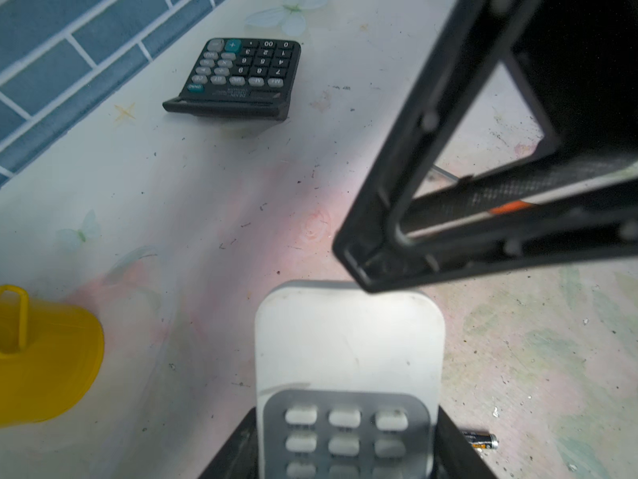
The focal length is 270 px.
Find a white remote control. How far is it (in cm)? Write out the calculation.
Position in the image: (349, 339)
Endpoints: (256, 379), (440, 379)
Span in the image = 440 − 256 = 184 px
Physical span ≈ 5.4 cm
Depth = focal length × physical span ÷ span in the image = 270 × 5.4 ÷ 184 = 7.9 cm
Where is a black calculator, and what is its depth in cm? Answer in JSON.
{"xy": [239, 79], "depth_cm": 30.0}
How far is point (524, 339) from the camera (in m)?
0.24
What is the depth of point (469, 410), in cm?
22.0
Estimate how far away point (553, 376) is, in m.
0.23
